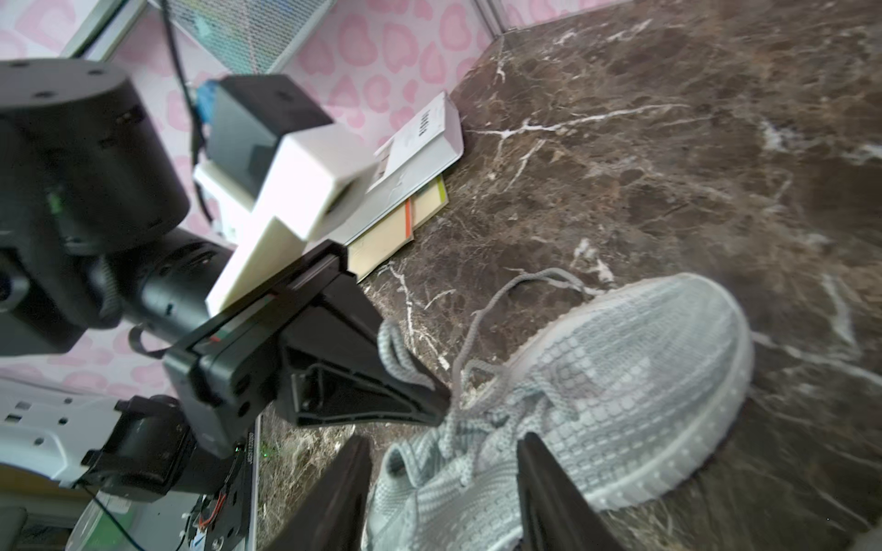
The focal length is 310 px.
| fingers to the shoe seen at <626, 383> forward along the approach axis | 2.0 in |
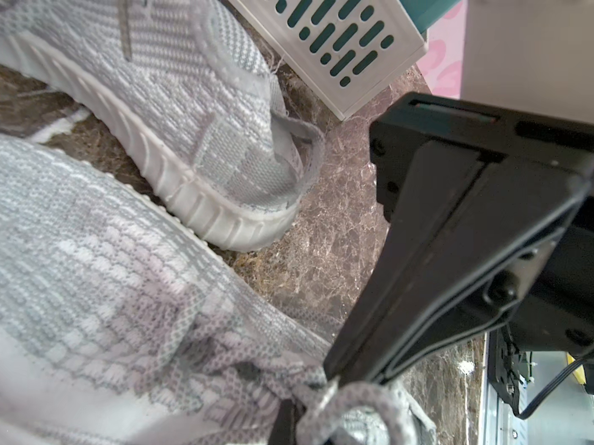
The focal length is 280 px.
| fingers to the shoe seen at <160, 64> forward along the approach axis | 2.3 in |
